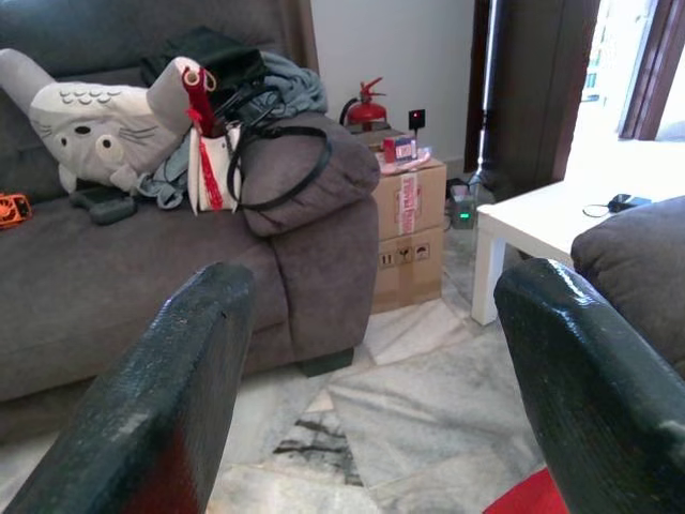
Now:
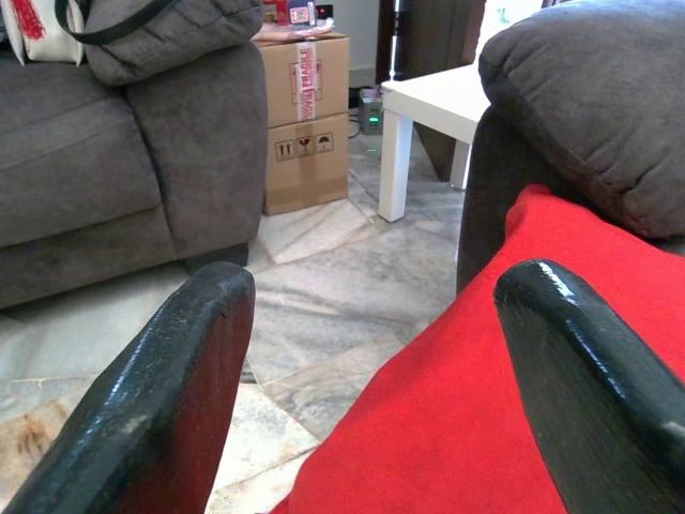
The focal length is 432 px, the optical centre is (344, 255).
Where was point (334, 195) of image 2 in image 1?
[429, 295]
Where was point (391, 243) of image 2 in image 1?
[484, 348]
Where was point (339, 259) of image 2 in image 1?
[435, 363]
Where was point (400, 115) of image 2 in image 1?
[494, 236]
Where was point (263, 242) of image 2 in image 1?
[366, 342]
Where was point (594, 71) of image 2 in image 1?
[675, 293]
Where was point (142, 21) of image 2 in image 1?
[292, 195]
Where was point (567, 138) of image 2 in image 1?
[653, 344]
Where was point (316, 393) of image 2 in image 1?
[417, 502]
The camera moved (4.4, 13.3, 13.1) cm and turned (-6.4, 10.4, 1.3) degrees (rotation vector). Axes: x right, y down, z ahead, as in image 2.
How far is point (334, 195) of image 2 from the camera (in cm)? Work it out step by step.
Match in image 1: (429, 295)
Lens distortion: small
Without the rotation = (429, 295) rotated by (6.4, -10.4, -1.3) degrees = (350, 245)
Shift in y = 245 − 195 = 50 px
Pixels from centre = 245 − 255 = -10 px
Depth = (focal length × move down − pixels from centre × move ahead) ÷ shift = (432 × 13.3 − (-10) × 13.1) ÷ 50 = (5745.6 − (-131)) ÷ 50 = 5876.6 ÷ 50 = 117.5 cm
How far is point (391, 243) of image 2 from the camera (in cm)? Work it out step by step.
Match in image 1: (484, 348)
Lens distortion: small
Without the rotation = (484, 348) rotated by (6.4, -10.4, -1.3) degrees = (401, 294)
Shift in y = 294 − 243 = 51 px
Pixels from centre = 294 − 255 = 39 px
Depth = (focal length × move down − pixels from centre × move ahead) ÷ shift = (432 × 13.3 − 39 × 13.1) ÷ 51 = (5745.6 − 510.9) ÷ 51 = 5234.7 ÷ 51 = 102.6 cm
